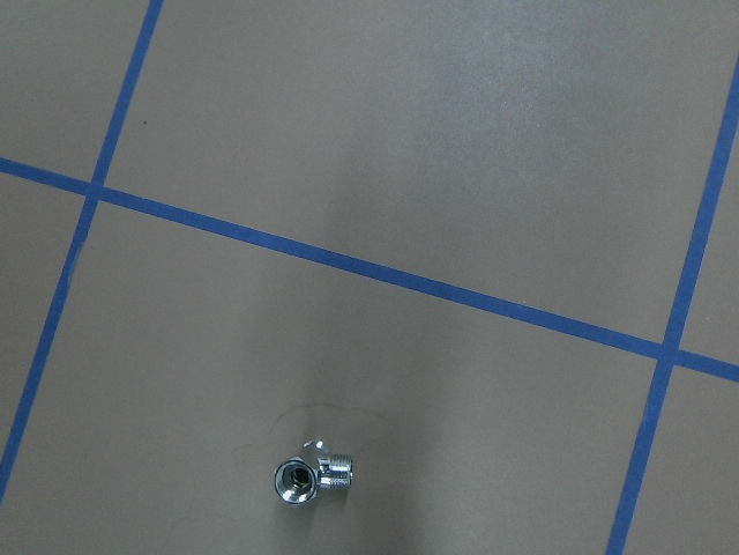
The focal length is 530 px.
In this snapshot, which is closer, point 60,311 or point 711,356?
point 711,356

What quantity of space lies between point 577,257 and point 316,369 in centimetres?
18.7

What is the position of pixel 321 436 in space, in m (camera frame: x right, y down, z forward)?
(-0.032, 0.107, 0.355)

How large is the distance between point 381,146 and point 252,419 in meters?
0.20

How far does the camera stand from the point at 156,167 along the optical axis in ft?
1.25

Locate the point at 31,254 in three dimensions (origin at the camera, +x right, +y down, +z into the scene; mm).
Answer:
(-244, -15, 383)

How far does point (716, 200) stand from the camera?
1.124ft

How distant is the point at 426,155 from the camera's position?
362 mm

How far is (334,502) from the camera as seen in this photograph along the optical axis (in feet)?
1.15

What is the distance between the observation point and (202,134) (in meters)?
0.38

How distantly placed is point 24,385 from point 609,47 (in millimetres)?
466

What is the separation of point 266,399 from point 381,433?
3.18 inches

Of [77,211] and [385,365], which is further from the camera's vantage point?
[77,211]

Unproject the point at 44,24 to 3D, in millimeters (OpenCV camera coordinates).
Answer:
(-243, -187, 396)

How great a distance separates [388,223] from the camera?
14.22 inches

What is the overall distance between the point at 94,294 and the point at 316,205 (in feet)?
0.56

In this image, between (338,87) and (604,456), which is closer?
(604,456)

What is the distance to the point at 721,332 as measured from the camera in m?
0.34

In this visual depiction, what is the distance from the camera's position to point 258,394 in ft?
1.19

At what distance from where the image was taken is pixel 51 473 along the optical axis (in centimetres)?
37.0

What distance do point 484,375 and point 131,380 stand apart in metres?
0.24
